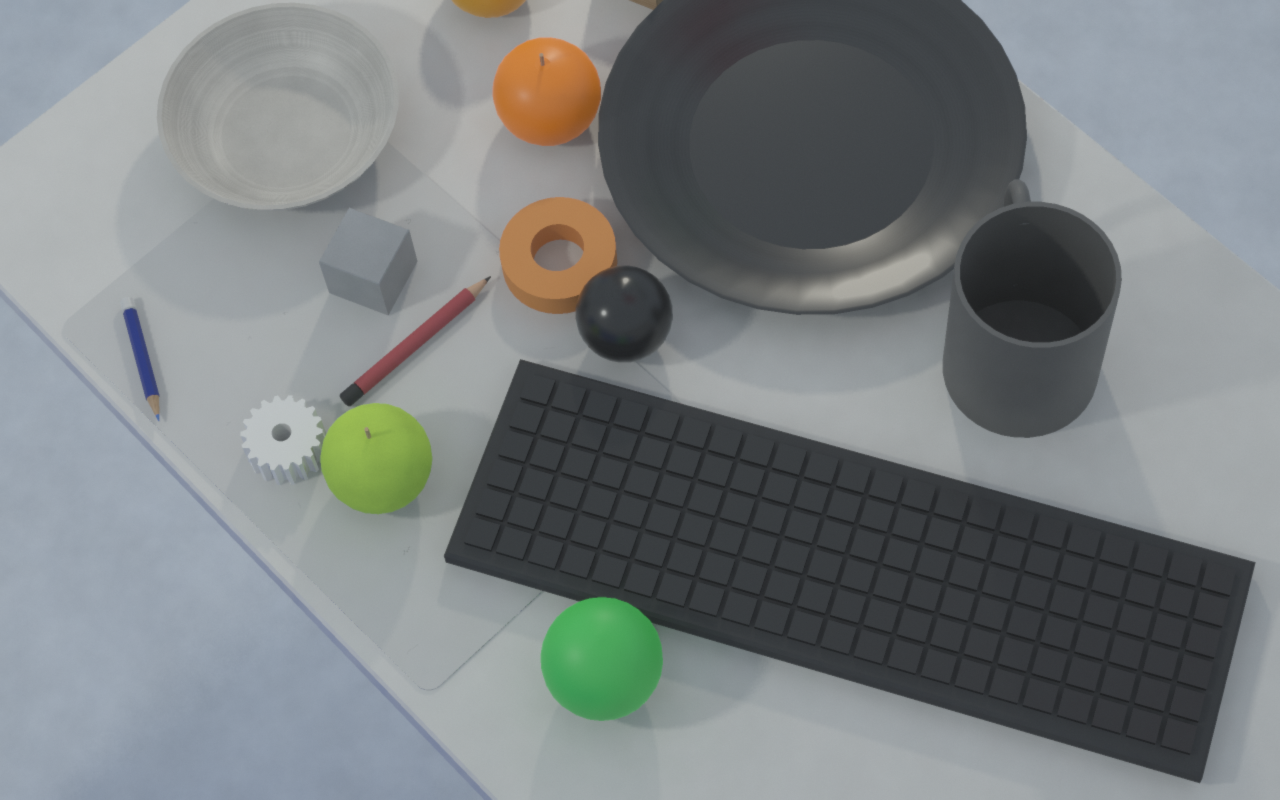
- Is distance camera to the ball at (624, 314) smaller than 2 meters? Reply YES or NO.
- YES
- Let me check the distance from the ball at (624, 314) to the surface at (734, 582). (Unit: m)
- 0.17 meters
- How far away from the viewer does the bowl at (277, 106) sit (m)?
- 1.60 meters
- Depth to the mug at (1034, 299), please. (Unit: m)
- 1.51 meters
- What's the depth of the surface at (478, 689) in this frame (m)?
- 1.43 meters
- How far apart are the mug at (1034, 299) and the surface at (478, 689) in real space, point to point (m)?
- 0.40 meters
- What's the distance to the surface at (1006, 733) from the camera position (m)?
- 1.40 meters
